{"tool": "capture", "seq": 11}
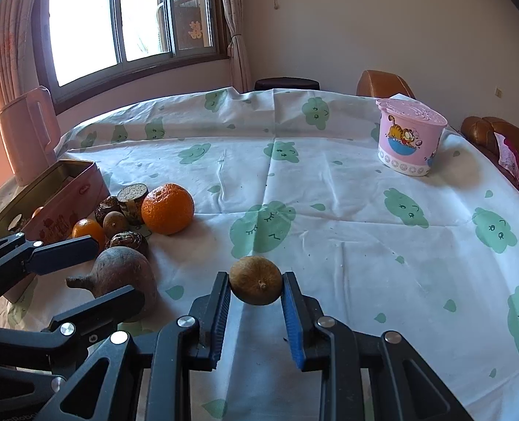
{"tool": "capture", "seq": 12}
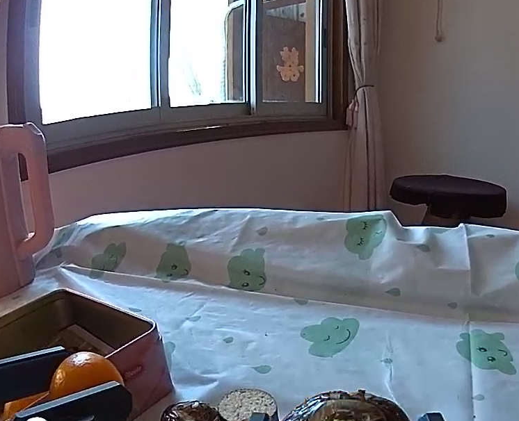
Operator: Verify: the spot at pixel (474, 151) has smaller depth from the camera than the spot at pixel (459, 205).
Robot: No
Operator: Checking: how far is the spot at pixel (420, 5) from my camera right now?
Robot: 2277mm
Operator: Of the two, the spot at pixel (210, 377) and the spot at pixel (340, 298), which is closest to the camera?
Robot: The spot at pixel (210, 377)
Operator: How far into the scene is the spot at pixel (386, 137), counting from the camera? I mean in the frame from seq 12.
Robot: 2547mm
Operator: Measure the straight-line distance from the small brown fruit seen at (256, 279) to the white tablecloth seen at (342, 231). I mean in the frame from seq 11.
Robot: 103mm
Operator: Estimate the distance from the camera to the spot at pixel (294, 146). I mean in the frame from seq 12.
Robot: 2104mm
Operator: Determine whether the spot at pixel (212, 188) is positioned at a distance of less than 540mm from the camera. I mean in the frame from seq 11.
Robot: Yes
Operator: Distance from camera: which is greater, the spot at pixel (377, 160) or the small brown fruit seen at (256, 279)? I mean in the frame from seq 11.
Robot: The spot at pixel (377, 160)
